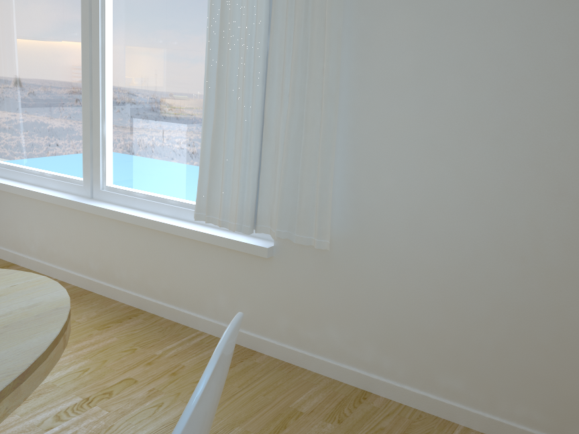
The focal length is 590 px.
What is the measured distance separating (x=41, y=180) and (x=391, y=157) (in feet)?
7.99

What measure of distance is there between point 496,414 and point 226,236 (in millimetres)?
1407

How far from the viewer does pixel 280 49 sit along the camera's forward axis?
250cm

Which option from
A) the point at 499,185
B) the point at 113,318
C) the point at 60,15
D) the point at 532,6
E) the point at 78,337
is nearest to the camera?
the point at 532,6

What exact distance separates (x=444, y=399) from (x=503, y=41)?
141 centimetres

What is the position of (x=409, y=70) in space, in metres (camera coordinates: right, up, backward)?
(0.47, 0.57, -2.27)

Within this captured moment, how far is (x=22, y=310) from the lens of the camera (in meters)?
1.49

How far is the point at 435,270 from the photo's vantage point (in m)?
2.36

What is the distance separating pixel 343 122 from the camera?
247 cm

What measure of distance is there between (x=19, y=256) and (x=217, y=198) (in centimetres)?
189

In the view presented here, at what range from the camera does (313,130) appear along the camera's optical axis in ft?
8.11

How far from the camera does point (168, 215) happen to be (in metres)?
3.22

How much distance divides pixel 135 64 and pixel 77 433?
74.9 inches

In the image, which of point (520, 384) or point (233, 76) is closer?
point (520, 384)

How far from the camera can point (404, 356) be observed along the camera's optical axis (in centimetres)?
250

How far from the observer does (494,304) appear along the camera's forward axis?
225cm

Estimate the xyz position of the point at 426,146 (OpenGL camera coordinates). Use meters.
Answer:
(0.53, 0.27, -2.29)

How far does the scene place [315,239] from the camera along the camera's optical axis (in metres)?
2.53

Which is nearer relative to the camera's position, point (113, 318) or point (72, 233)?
point (113, 318)

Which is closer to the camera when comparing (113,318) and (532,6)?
(532,6)

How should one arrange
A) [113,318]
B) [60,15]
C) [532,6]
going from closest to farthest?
[532,6]
[113,318]
[60,15]

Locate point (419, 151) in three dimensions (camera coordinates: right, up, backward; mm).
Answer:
(509, 258, -2310)

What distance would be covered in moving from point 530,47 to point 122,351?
2204mm
